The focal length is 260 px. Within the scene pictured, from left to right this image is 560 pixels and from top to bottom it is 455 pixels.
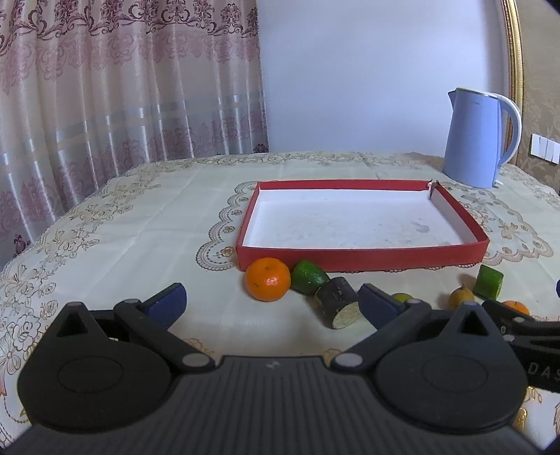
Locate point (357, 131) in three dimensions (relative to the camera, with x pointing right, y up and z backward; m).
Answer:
(0.403, 0.433, -1.149)

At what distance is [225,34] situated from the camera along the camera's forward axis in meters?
1.010

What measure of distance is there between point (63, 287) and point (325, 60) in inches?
50.25

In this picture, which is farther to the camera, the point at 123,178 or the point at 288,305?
the point at 123,178

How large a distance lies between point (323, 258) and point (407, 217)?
0.189 meters

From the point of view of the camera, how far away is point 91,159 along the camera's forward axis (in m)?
0.649

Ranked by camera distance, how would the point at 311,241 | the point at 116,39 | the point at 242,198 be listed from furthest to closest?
the point at 116,39
the point at 242,198
the point at 311,241

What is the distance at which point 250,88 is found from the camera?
1.262 m

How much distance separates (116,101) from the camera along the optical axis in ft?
2.356

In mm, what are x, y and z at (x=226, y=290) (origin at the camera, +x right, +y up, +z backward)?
(-48, -71, -258)

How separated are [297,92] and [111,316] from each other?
132.1 centimetres

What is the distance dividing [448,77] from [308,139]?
2.537 ft

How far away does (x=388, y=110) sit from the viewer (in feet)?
3.382

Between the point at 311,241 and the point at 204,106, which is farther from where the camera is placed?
the point at 204,106

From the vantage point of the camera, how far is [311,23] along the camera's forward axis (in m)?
0.978

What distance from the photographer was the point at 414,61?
84.8cm

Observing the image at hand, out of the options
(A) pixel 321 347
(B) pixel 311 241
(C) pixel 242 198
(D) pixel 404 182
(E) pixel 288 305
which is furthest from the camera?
(C) pixel 242 198

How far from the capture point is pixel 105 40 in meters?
0.598

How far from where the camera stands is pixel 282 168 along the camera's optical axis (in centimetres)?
58.0

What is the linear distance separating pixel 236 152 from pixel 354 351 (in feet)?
4.316

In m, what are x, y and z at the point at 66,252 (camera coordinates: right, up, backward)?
(-0.339, -0.050, -0.326)

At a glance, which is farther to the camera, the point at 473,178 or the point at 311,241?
the point at 473,178

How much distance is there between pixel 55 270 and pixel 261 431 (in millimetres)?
410
